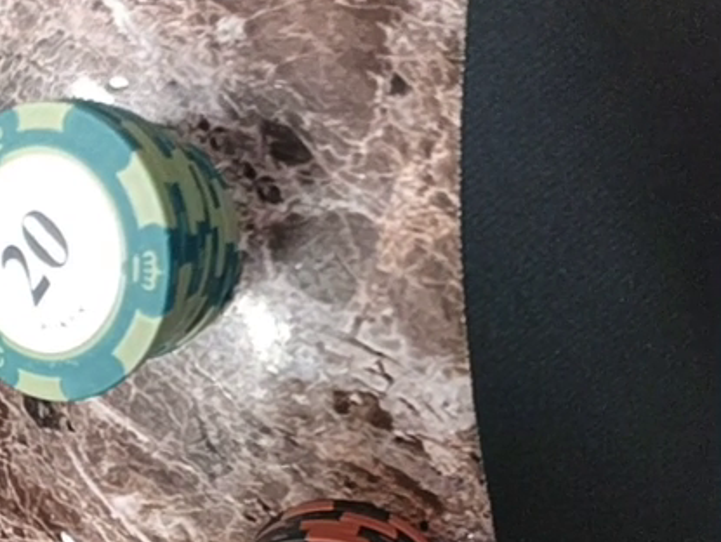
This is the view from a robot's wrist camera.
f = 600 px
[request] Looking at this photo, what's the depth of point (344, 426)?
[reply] 0.10 m
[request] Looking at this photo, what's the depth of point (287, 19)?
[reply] 0.09 m
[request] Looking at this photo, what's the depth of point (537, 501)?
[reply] 0.10 m
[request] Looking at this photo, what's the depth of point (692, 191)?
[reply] 0.08 m
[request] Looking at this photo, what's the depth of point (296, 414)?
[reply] 0.10 m
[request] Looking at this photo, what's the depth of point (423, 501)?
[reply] 0.10 m
